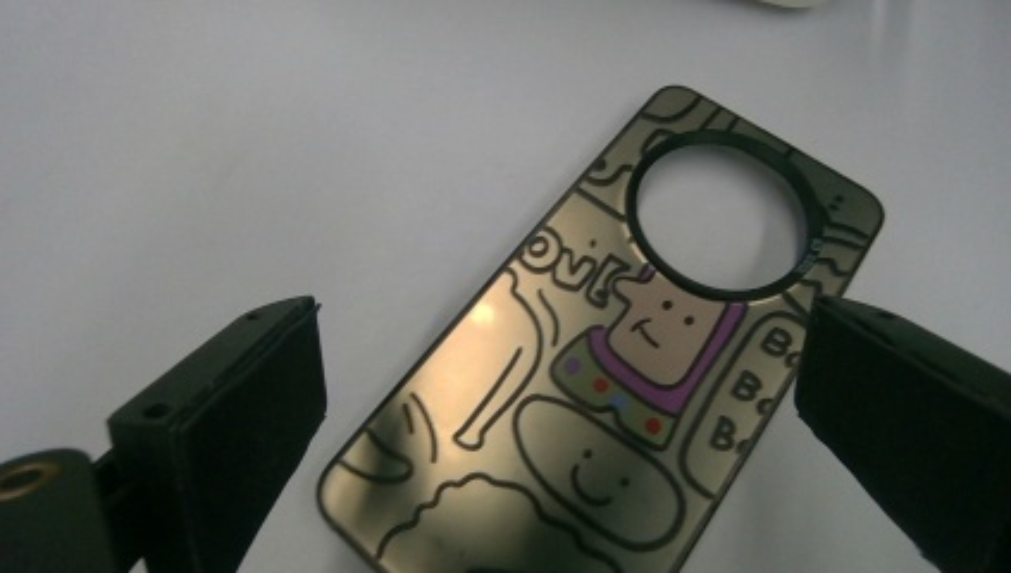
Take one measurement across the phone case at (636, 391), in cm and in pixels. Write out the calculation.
True size ≈ 7.7 cm
Endpoints: (500, 272), (733, 476)
Apparent size = √((733 - 500)² + (476 - 272)²) = 310 px
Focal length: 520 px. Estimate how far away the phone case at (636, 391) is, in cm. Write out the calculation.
Distance from the camera = focal length · true size / apparent size = 520 · 7.7 / 310 = 12.9 cm
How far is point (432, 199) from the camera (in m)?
0.16
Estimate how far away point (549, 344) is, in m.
0.13
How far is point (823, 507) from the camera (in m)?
0.13
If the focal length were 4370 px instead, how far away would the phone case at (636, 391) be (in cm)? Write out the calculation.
Distance from the camera = focal length · true size / apparent size = 4370 · 7.7 / 310 = 108.5 cm
